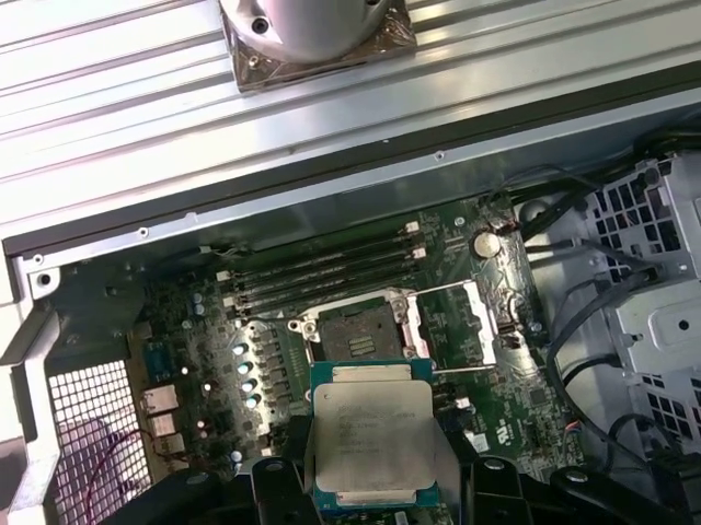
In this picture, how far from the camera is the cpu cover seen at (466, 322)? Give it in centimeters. Looks like 33.7 cm.
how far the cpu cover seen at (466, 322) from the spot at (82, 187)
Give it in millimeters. Straight line: 344 mm.
